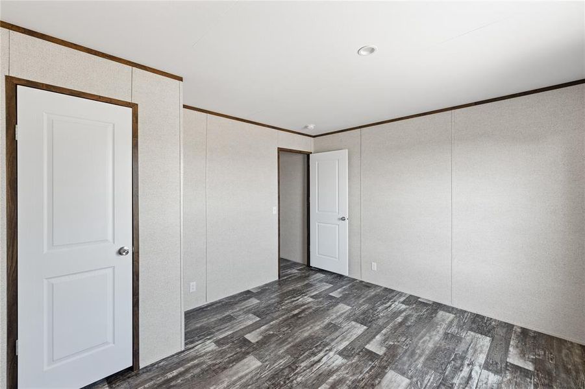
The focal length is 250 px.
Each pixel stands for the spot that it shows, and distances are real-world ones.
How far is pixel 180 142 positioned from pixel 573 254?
3.79 m

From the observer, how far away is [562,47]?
1.79 m

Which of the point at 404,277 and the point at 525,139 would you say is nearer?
the point at 525,139

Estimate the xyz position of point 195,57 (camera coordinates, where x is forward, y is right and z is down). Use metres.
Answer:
(1.95, -0.75, -1.06)

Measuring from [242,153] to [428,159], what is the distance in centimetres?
252

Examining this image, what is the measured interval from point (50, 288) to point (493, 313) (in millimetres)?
4095

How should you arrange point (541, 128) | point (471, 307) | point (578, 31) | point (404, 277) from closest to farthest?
1. point (578, 31)
2. point (541, 128)
3. point (471, 307)
4. point (404, 277)

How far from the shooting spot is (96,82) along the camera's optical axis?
1857 mm

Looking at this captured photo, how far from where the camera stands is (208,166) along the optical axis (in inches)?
129

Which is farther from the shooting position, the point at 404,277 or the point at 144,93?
the point at 404,277

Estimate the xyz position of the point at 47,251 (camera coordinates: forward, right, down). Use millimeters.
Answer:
(1674, -1619, 379)

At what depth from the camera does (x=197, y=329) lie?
8.71 ft

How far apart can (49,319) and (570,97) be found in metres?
4.65

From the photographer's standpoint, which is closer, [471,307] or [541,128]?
[541,128]

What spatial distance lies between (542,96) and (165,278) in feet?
13.1

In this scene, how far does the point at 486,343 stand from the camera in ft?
7.93

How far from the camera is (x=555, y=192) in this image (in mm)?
2471

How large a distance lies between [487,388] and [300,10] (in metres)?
2.88

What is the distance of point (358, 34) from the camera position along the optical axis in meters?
1.64

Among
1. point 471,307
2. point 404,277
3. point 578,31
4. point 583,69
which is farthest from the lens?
point 404,277

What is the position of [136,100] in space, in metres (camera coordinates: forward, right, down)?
(2.04, -1.25, -0.75)

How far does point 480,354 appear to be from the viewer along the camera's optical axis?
2254mm

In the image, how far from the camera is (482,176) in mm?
2895
